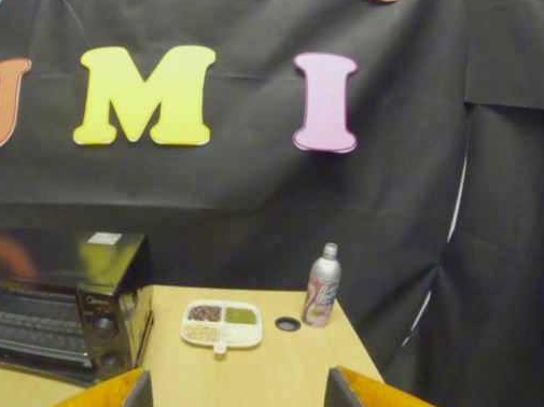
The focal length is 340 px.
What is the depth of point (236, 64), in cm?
70.0
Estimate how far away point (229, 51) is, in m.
0.689
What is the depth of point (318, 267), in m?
0.635
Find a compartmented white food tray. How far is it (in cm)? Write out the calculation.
Pixel: (213, 333)
Edge pixels: (181, 324), (262, 331)
Size in the image = sqrt((262 - 181)**2 + (331 - 324)**2) = 81 px
Physical size ~ 15.5 cm
Depth = focal length * physical size / size in the image = 340 * 15.5 / 81 = 65.1 cm
